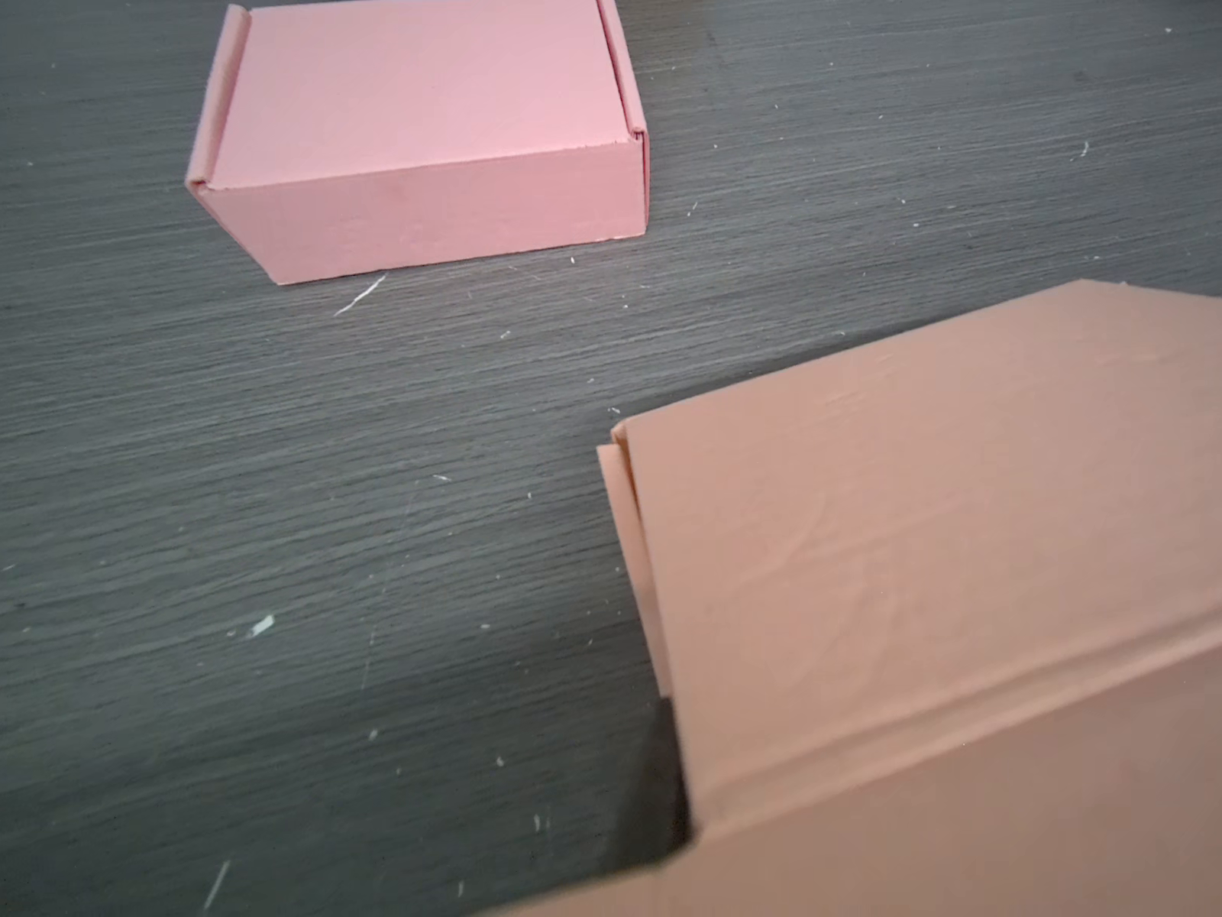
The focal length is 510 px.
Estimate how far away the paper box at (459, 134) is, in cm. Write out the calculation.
Real size ≈ 15.3 cm
Endpoints: (194, 147), (645, 126)
Size in the image = √((645 − 194)² + (147 − 126)²) = 451 px
Depth = focal length × real size ÷ size in the image = 510 × 15.3 ÷ 451 = 17.3 cm
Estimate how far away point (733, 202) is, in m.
0.232
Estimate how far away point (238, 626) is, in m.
0.150
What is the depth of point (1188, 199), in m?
0.243
